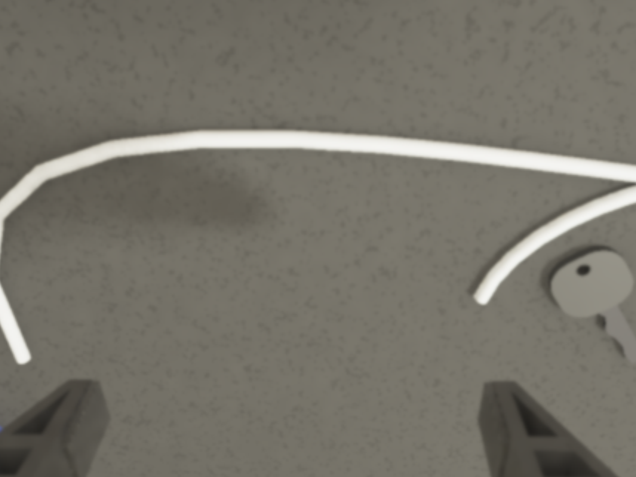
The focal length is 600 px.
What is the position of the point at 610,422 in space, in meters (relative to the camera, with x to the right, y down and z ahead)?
(0.098, 0.062, 0.198)

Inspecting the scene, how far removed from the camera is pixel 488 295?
168 mm

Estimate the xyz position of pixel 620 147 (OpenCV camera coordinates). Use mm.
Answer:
(75, -23, 147)

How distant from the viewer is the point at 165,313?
7.15 inches

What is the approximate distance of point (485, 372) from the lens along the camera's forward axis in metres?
0.19

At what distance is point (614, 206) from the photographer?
0.15 metres

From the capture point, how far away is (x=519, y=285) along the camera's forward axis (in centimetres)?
17.0

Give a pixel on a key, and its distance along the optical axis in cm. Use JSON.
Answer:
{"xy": [596, 291], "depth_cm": 16.6}

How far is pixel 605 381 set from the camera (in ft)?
0.62

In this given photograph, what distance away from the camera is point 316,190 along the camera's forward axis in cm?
15.7

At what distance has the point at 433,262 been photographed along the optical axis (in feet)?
0.55
